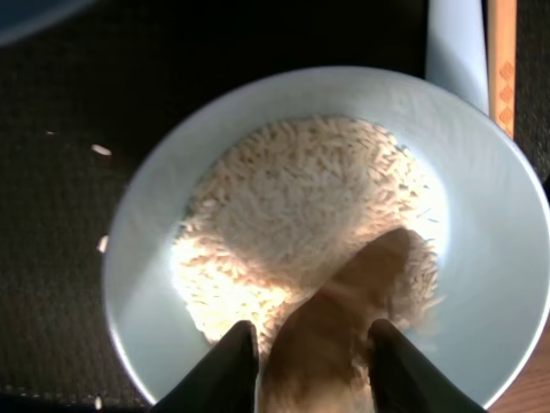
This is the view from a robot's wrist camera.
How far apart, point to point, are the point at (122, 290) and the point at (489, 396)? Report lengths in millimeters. approx. 111 mm
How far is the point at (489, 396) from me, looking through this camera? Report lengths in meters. approx. 0.105 m
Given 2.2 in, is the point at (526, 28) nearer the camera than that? no
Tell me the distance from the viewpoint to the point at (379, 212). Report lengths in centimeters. approx. 13.0 cm
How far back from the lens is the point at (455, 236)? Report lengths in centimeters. approx. 12.8 cm
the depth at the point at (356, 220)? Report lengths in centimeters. approx. 13.0 cm
